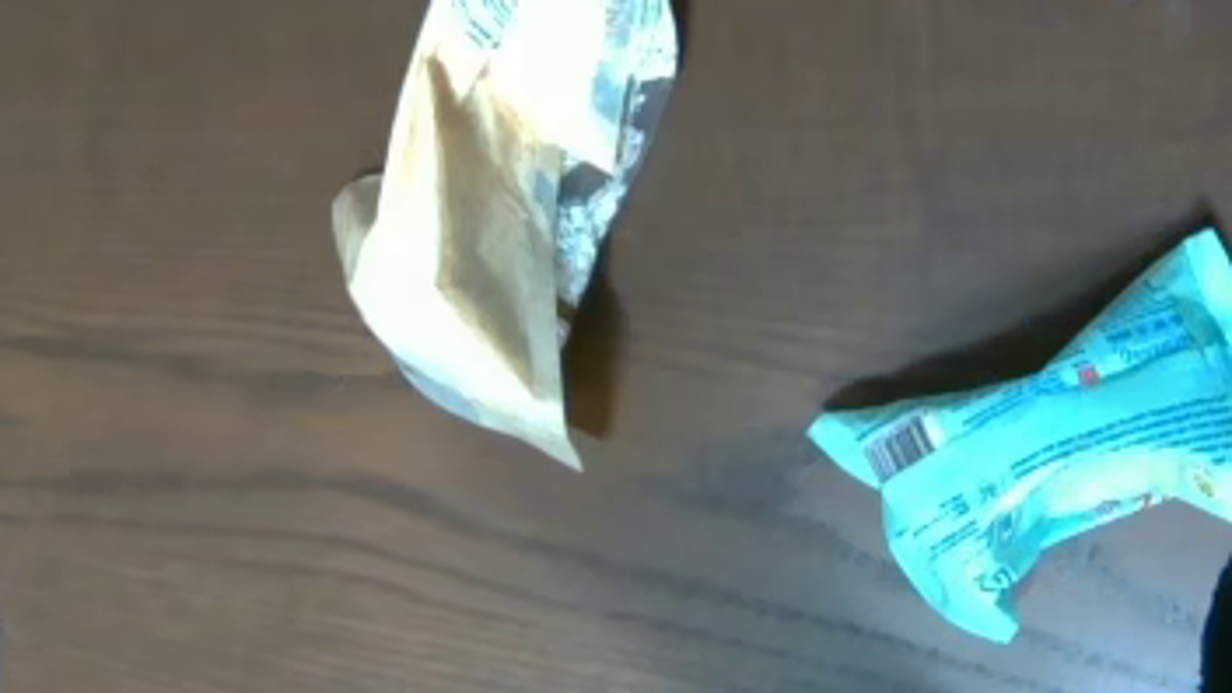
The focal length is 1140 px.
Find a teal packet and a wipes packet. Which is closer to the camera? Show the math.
Teal packet: pixel (1153, 421), depth ≈ 29.8 cm
Wipes packet: pixel (467, 232), depth ≈ 37.8 cm
Depths: 29.8 < 37.8
Closer: teal packet
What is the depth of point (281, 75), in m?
0.48
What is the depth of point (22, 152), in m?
0.56
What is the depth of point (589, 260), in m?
0.40
